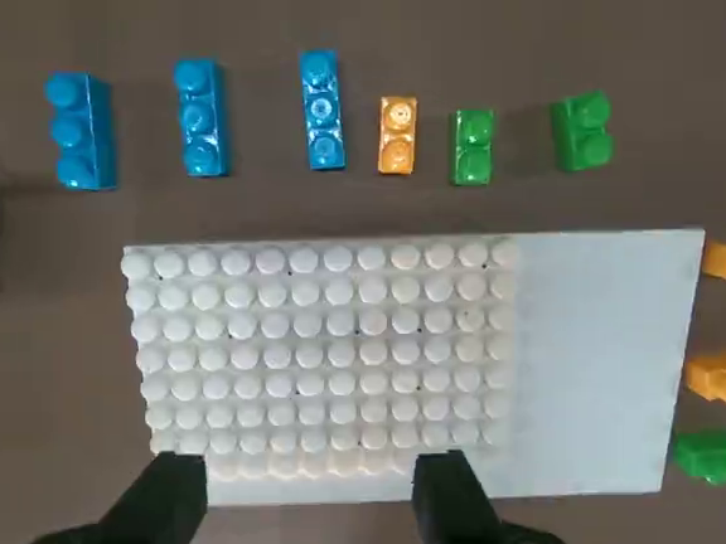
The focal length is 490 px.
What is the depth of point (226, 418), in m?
0.498
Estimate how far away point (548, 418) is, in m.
0.522
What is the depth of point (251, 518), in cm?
56.8
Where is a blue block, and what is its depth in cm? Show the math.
Location: (78, 97)
Endpoints: (76, 73), (86, 189)
Apparent span = sqrt((86 - 76)^2 + (189 - 73)^2) = 116 px
Physical span ≈ 9.5 cm
Depth = focal length * physical span / apparent span = 490 * 9.5 / 116 = 40.1 cm
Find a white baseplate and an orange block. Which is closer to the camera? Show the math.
White baseplate: pixel (303, 364), depth ≈ 48.0 cm
Orange block: pixel (397, 110), depth ≈ 40.4 cm
Comparison: 40.4 < 48.0
Closer to the camera: orange block
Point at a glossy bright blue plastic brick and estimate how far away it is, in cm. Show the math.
Location: (198, 76)
Endpoints: (197, 60), (206, 175)
Apparent span = sqrt((206 - 197)^2 + (175 - 60)^2) = 115 px
Physical span ≈ 9.2 cm
Depth = focal length * physical span / apparent span = 490 * 9.2 / 115 = 39.2 cm
